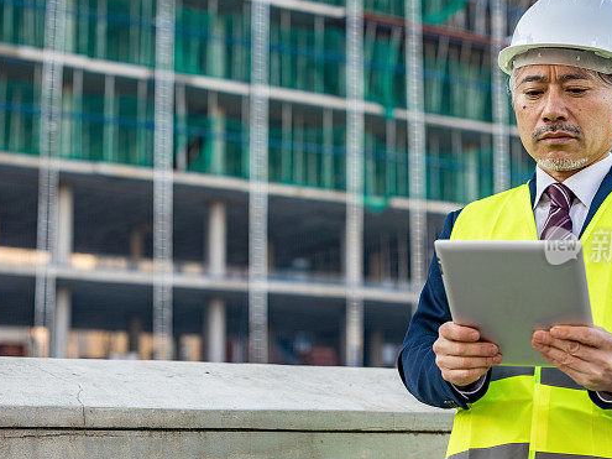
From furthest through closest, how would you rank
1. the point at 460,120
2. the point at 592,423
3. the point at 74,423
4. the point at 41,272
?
the point at 460,120
the point at 41,272
the point at 74,423
the point at 592,423

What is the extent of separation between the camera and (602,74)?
2081mm

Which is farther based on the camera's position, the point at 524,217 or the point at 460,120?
the point at 460,120

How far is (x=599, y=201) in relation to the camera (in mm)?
2069

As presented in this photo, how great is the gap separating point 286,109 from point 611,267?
34.6 metres

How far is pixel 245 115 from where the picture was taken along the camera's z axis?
118ft

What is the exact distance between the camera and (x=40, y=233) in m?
31.7

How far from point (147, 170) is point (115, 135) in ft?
5.41

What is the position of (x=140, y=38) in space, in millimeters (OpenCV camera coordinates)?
(-5510, -6333, 34579)

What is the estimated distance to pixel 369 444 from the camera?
313cm

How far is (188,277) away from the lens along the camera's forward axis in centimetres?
3377

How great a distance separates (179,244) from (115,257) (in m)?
3.79

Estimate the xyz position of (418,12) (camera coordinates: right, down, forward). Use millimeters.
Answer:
(4173, -8022, 38375)

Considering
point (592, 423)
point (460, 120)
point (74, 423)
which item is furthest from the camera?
point (460, 120)

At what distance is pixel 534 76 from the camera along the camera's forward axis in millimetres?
2089

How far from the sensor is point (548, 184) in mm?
2146

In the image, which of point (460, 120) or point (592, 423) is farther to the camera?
point (460, 120)

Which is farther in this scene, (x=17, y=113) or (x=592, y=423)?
(x=17, y=113)

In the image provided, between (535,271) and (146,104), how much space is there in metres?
33.1

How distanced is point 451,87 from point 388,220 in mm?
5685

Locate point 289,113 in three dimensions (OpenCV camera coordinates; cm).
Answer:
(-56, -409, 3646)

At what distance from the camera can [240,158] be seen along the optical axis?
3537 centimetres

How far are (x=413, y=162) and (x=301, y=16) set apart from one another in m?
6.71
